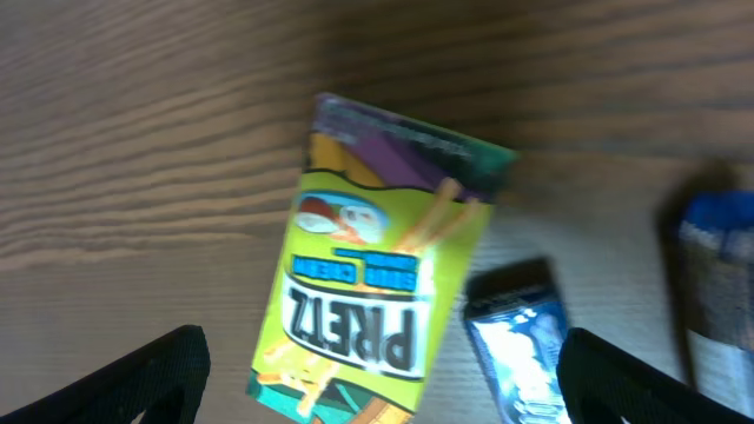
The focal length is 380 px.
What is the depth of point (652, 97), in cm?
14.3
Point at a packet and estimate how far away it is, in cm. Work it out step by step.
Location: (402, 178)
Edge pixels: (283, 248), (453, 300)
Size in the image = √((453 − 283)² + (300 − 248)²) = 178 px
Actual size ≈ 7.3 cm
Depth = focal length × actual size ÷ size in the image = 380 × 7.3 ÷ 178 = 15.6 cm
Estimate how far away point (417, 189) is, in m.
0.143
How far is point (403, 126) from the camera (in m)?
0.144
